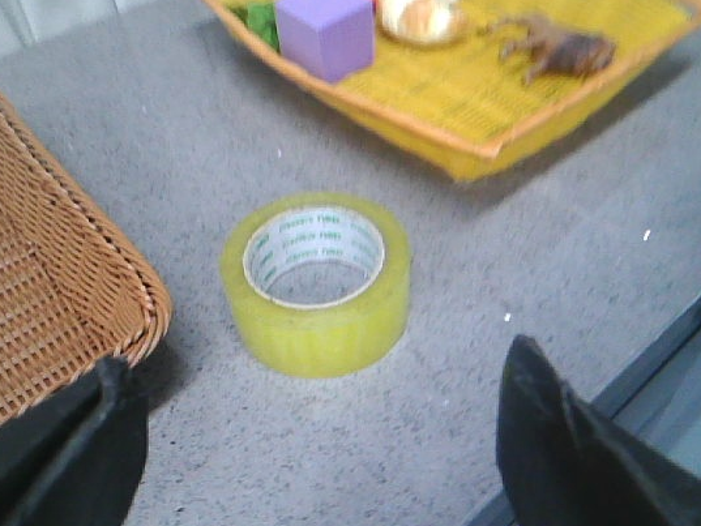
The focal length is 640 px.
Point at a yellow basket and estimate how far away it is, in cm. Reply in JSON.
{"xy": [457, 106], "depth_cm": 51.8}
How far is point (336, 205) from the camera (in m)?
0.395
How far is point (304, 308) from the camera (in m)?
0.341
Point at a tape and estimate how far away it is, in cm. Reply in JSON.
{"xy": [324, 340], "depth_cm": 34.0}
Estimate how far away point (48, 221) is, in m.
0.410
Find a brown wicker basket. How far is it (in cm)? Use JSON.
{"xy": [37, 289], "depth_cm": 40.9}
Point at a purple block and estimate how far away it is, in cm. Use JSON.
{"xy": [324, 20], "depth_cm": 51.3}
